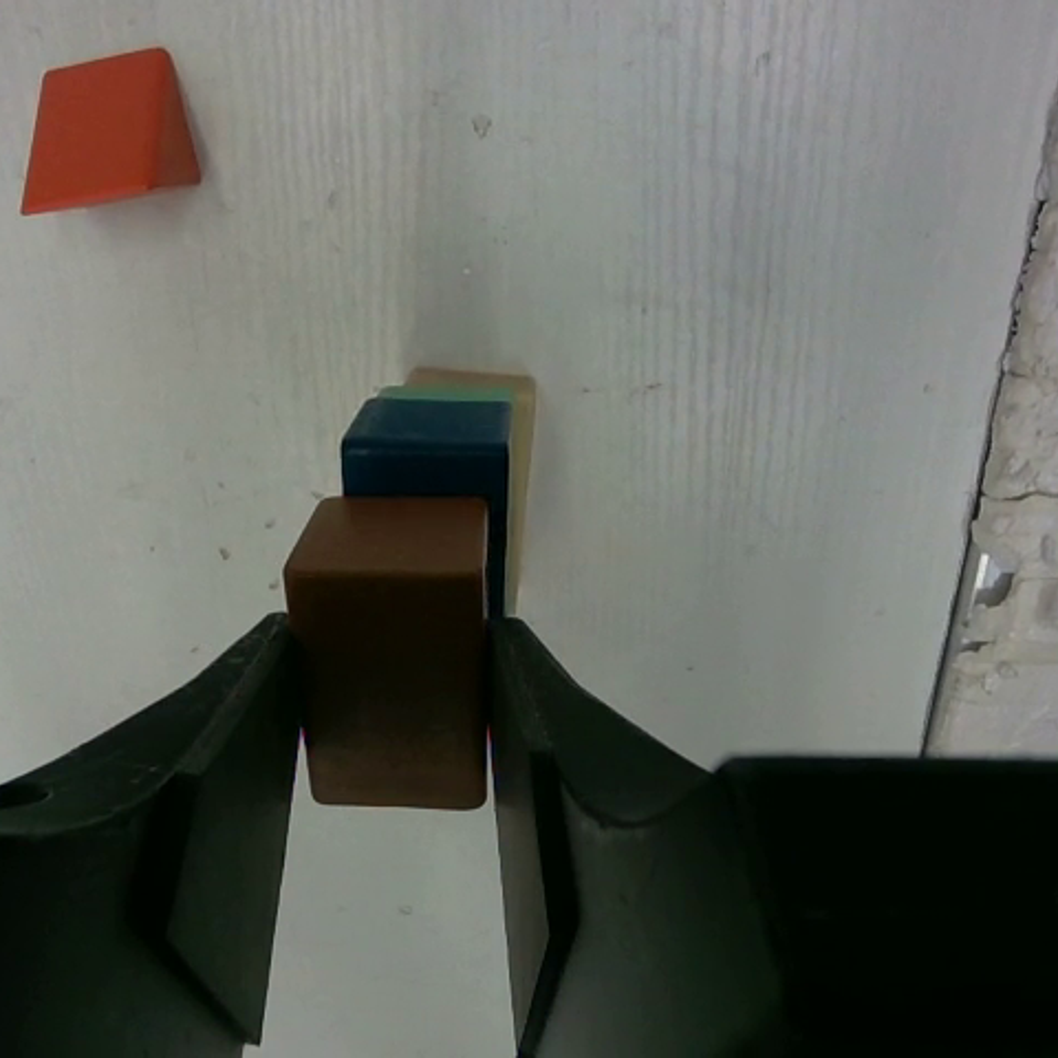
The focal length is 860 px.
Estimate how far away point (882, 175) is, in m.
0.17
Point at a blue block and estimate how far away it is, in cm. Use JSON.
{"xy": [426, 452], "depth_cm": 14.8}
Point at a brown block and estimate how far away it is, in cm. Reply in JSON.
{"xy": [389, 574], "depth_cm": 12.5}
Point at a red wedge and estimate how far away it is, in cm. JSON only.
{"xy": [109, 133], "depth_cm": 17.2}
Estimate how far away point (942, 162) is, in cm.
17.3
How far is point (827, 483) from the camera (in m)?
0.20
